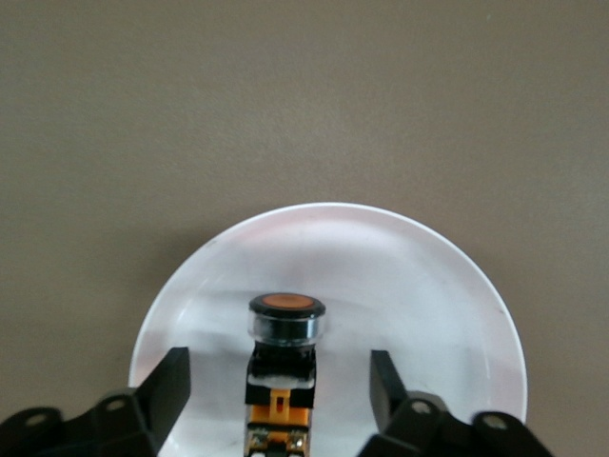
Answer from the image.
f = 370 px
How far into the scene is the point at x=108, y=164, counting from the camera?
approximately 0.180 m
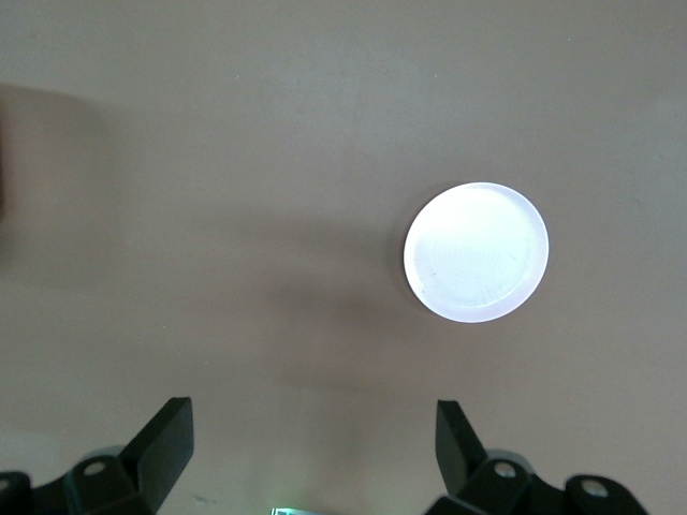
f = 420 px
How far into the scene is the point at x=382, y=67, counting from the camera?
approximately 0.495 m
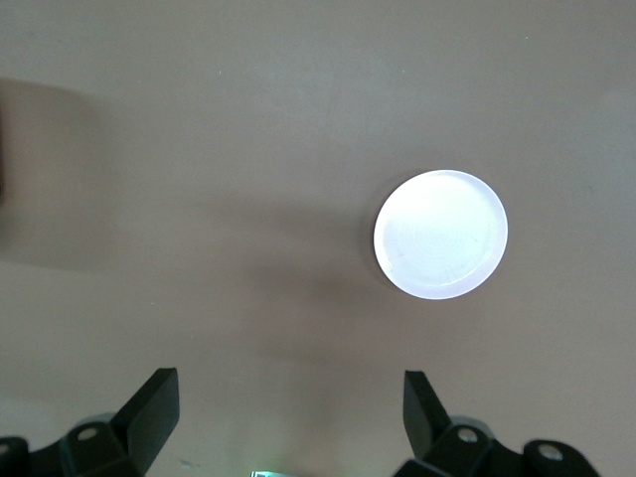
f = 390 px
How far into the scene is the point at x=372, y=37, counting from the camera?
approximately 0.488 m
